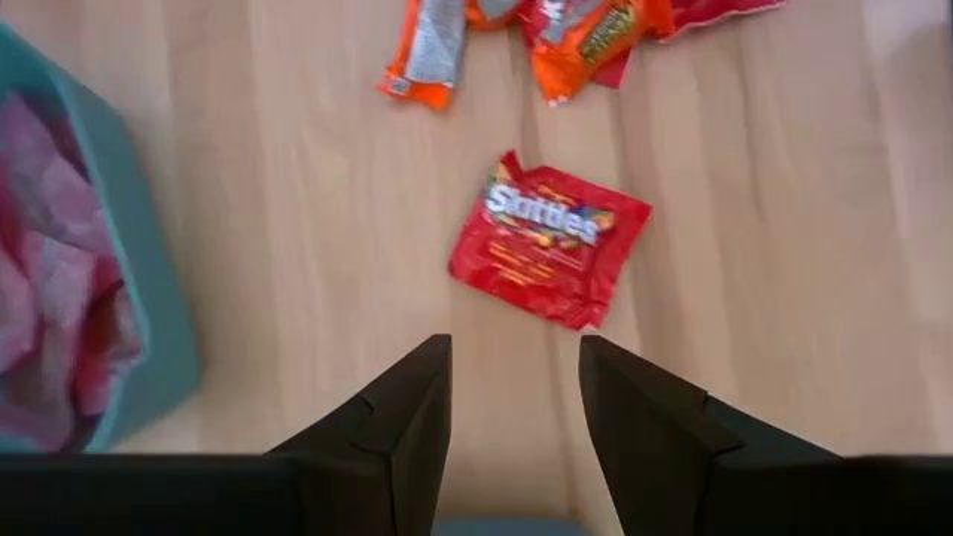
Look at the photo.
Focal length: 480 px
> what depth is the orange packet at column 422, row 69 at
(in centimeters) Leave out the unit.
24.6
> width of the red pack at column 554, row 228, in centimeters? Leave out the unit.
8.1
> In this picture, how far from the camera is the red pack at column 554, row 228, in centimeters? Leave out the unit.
24.2
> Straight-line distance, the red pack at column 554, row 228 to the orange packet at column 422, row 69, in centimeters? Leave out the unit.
10.6
